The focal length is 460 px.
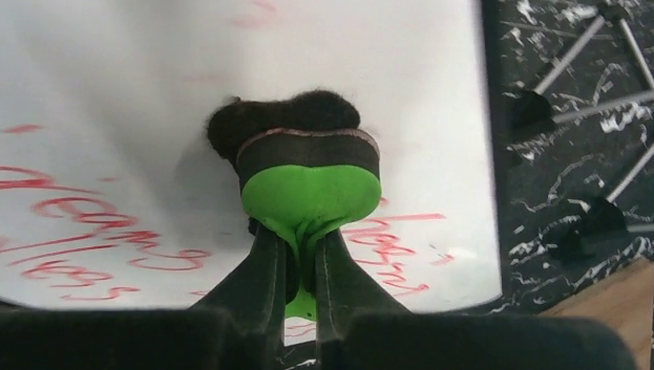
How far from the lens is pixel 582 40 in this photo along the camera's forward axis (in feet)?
1.163

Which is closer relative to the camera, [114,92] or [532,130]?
[114,92]

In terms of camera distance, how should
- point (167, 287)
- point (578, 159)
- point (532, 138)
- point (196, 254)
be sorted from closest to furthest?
point (196, 254)
point (167, 287)
point (532, 138)
point (578, 159)

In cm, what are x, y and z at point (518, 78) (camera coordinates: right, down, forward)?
(14.5, -8.2, 34.9)

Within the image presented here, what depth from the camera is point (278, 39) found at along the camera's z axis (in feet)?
0.296

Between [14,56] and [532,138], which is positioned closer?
[14,56]

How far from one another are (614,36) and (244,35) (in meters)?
0.388

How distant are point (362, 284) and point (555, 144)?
1.157ft

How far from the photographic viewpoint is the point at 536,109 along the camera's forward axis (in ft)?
1.109

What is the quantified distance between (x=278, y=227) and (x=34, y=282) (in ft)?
0.389

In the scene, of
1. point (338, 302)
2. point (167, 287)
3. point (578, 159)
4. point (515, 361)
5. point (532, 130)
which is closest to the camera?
point (515, 361)

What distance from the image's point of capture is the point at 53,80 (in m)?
0.090

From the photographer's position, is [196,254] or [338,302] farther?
[196,254]

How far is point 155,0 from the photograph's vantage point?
0.256ft

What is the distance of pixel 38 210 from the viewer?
129mm

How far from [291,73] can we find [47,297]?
155 millimetres

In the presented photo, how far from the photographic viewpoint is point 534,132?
337 millimetres

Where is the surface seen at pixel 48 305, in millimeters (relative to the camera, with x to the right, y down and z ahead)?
(-119, 52, 191)

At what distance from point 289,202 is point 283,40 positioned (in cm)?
4.0

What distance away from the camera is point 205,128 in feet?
0.362

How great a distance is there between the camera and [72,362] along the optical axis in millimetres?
32

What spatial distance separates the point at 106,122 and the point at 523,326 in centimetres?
9.7

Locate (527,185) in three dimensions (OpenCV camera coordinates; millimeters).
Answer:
(169, 0, 391)
